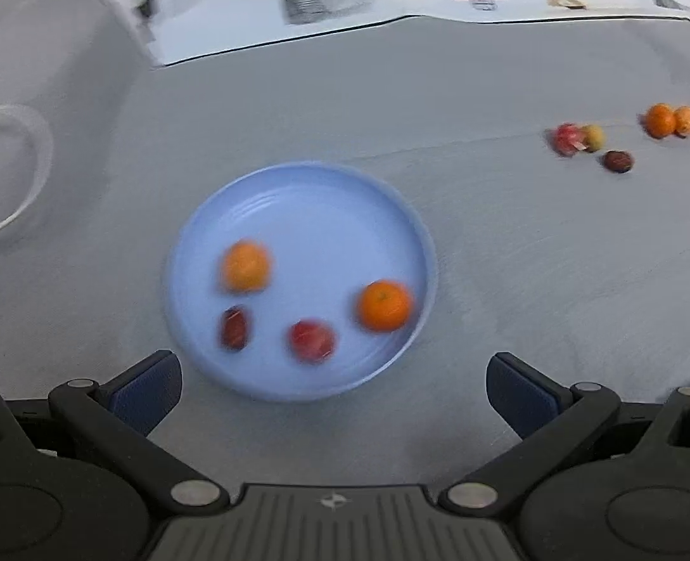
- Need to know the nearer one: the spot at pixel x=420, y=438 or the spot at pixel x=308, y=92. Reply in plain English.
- The spot at pixel x=420, y=438 is closer to the camera.
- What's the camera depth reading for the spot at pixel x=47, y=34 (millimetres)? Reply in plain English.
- About 327 millimetres from the camera.
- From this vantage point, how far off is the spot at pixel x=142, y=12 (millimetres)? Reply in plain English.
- It's about 476 millimetres away.
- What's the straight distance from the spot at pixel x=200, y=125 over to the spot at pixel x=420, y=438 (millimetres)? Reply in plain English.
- The distance is about 366 millimetres.
